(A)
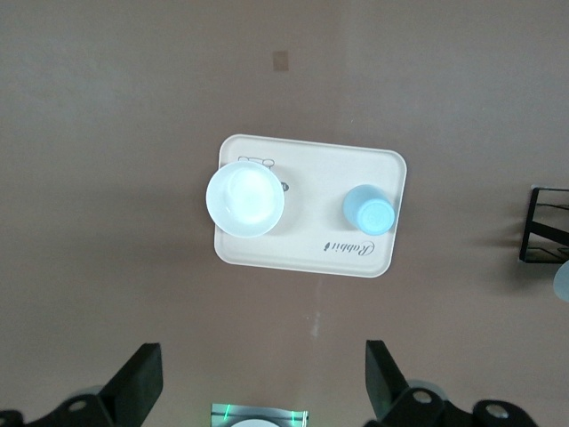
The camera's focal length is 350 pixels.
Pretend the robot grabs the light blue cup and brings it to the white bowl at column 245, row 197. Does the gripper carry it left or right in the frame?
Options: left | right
left
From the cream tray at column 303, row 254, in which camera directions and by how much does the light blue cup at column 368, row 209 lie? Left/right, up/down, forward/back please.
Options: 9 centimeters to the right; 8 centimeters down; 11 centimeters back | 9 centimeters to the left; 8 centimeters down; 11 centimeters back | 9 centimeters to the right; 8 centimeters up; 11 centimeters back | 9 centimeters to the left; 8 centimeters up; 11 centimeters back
9 centimeters to the right; 8 centimeters up; 11 centimeters back
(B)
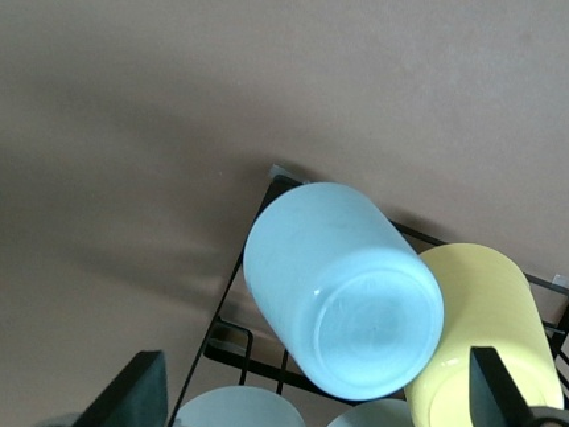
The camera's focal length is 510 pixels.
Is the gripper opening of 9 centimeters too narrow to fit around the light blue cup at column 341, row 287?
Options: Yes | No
No
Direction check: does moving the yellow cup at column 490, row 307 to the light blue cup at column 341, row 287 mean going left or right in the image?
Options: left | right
left
